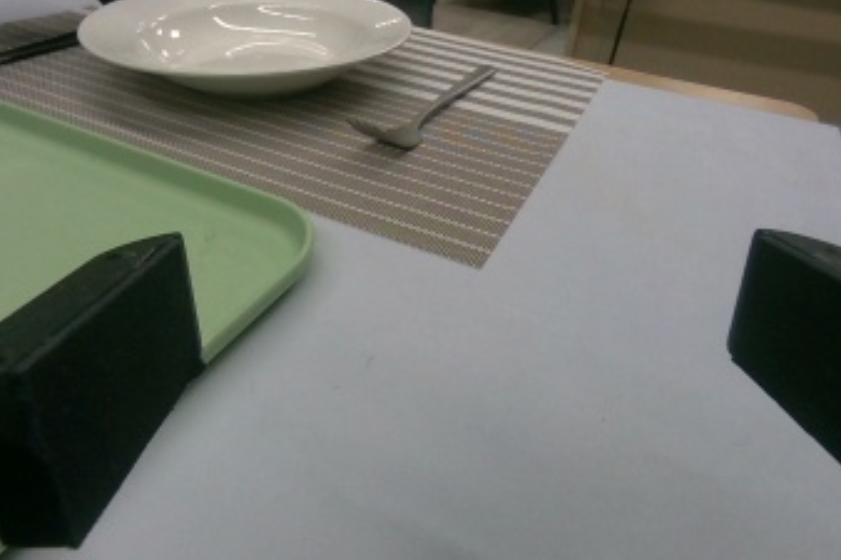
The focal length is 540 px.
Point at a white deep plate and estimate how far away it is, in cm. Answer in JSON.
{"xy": [240, 38], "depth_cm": 41.5}
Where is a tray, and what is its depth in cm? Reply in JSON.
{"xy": [28, 192], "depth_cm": 24.7}
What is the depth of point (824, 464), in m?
0.162
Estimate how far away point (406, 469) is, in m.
0.155
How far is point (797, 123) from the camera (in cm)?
37.4
